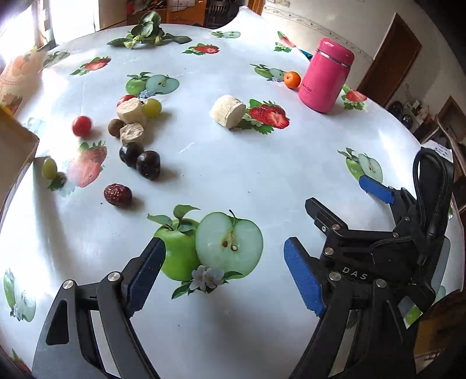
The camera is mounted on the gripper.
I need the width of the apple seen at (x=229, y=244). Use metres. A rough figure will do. 0.06 m.
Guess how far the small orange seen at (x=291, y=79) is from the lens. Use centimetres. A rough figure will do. 28 cm.
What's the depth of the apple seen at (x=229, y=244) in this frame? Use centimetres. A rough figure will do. 14 cm.
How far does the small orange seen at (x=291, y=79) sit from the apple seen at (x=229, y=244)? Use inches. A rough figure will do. 13 in.
